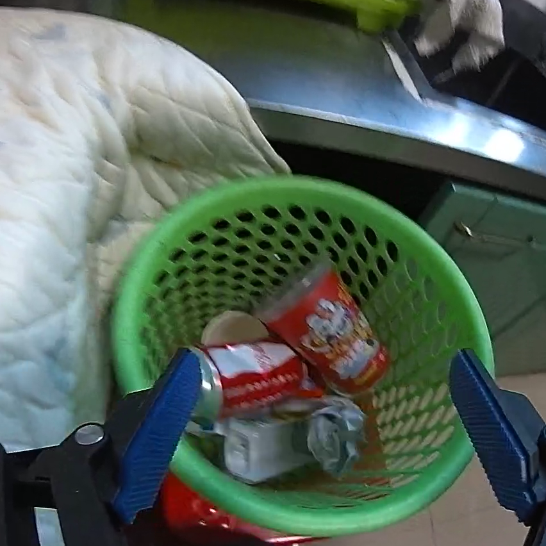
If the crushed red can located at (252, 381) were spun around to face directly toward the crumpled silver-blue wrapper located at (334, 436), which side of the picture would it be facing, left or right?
Right.
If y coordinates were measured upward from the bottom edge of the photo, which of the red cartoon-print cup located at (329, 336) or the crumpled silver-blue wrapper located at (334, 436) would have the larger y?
The red cartoon-print cup.
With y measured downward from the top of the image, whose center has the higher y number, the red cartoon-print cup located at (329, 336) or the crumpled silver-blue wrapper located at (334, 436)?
The crumpled silver-blue wrapper.
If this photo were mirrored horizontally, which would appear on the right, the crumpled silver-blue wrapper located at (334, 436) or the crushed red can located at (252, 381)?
The crushed red can.
